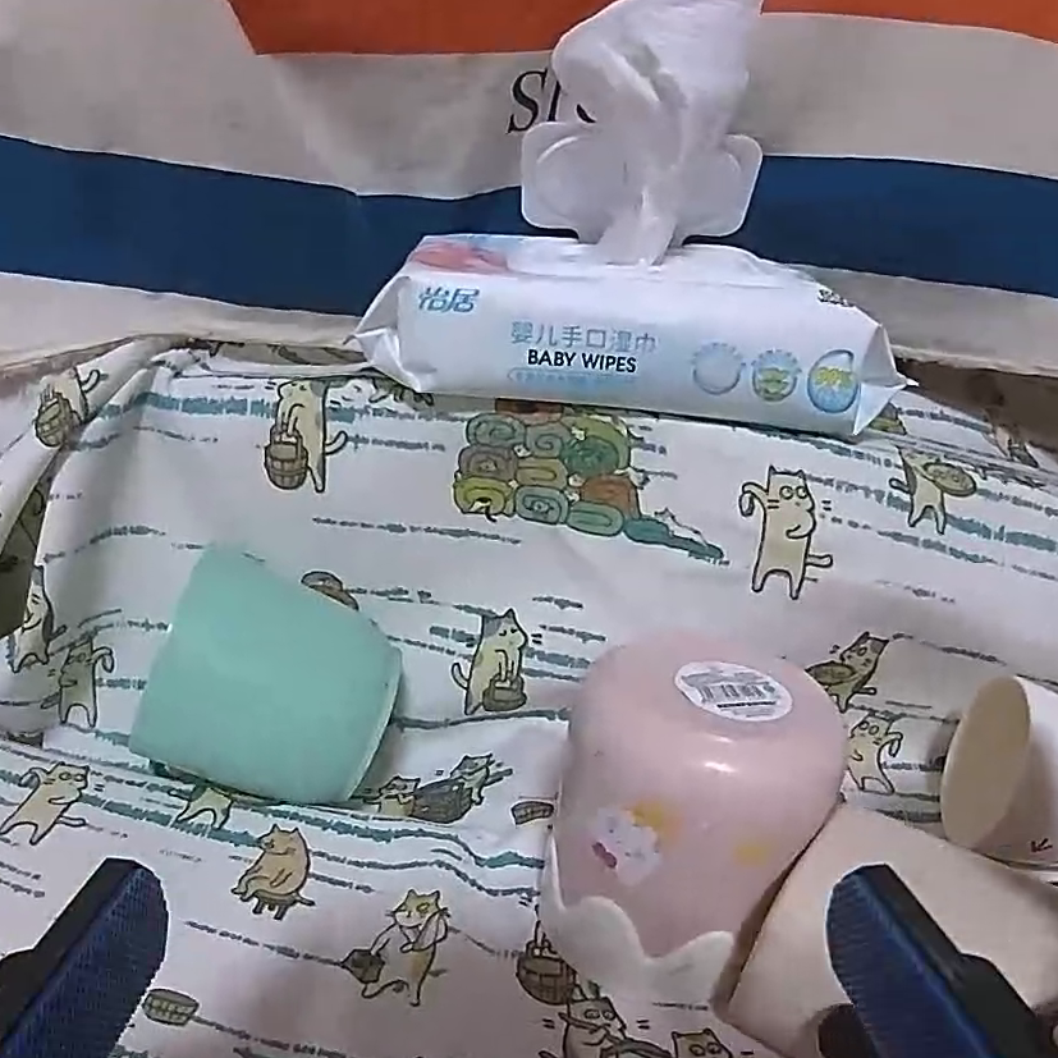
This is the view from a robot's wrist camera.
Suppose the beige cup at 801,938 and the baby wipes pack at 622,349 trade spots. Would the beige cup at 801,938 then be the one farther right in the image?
No.

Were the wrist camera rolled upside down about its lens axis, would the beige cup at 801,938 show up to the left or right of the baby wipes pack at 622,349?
Left.

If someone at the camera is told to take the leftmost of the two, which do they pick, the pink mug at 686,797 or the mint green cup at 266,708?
The mint green cup.

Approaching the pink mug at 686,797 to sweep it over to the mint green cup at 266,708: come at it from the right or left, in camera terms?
Right.

